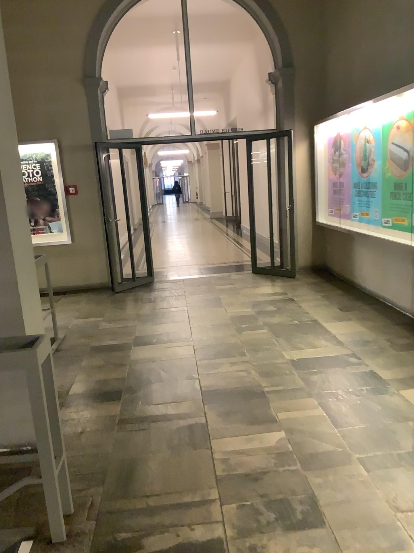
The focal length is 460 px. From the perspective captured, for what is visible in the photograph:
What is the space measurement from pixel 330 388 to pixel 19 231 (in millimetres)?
2298

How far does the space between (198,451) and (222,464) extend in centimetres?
19

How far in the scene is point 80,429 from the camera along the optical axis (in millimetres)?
2922

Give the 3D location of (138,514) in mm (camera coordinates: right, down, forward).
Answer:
(-318, 1137, 2154)

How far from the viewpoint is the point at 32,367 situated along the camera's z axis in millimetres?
2018

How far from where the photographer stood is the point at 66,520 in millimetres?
2129

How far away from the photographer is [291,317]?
4.92 m

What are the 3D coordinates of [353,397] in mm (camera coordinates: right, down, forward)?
(995, 855, 3107)

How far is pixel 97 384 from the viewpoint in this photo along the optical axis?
358 centimetres

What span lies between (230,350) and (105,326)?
1556 millimetres

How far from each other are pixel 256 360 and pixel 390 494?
177cm

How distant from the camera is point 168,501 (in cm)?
223

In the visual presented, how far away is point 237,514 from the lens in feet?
6.93

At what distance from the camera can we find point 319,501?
2150 millimetres

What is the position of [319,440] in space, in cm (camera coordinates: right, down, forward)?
(65, 97, 263)

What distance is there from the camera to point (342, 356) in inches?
150

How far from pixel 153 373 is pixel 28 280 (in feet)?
4.72

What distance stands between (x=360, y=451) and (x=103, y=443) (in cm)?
148
